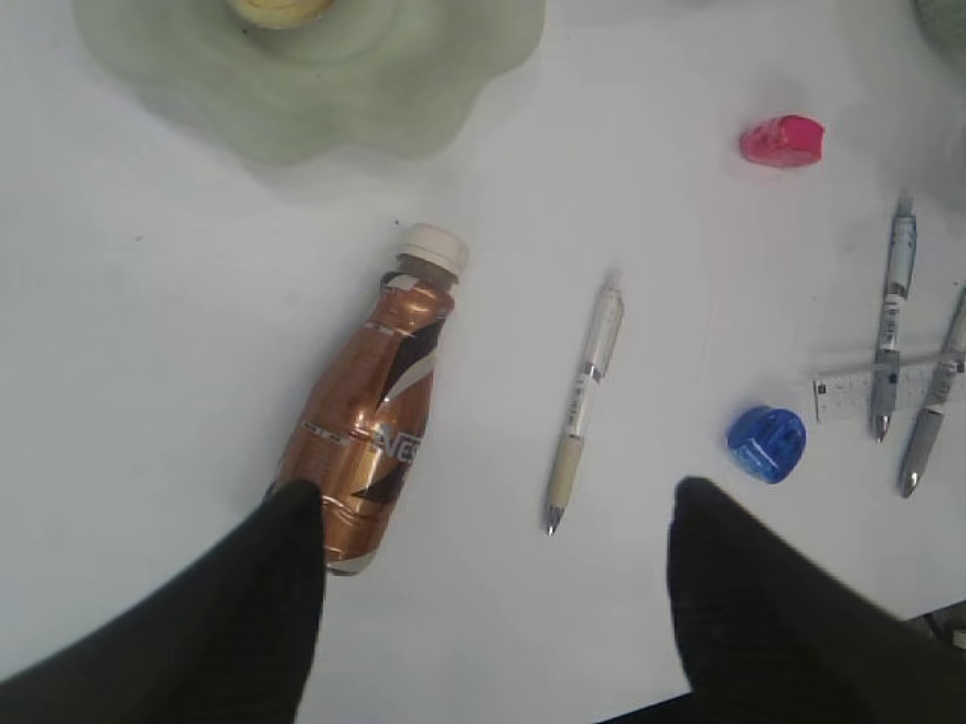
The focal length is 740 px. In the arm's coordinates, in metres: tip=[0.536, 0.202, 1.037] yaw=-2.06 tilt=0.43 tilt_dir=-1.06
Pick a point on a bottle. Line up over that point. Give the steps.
Bottle: at (356, 438)
Where the gripper would land: (374, 406)
Offset right in the image: about -0.007 m
Offset up in the image: about -0.014 m
Image right, in the arm's axes = (cos(yaw), sin(yaw)) = (cos(-2.06), sin(-2.06)) = (-0.470, -0.883)
Image up, in the arm's axes = (-sin(yaw), cos(yaw)) = (0.883, -0.470)
Move = offset right * image right + offset up * image up = -0.007 * (-0.470, -0.883) + (-0.014) * (0.883, -0.470) = (-0.009, 0.013) m
Target = tip + move = (0.536, 0.202) + (-0.009, 0.013) = (0.527, 0.215) m
Distance to move = sqrt((-0.009)^2 + 0.013^2) = 0.016 m
Lined up before moving (within 0.02 m)? 0.016 < 0.02, so yes
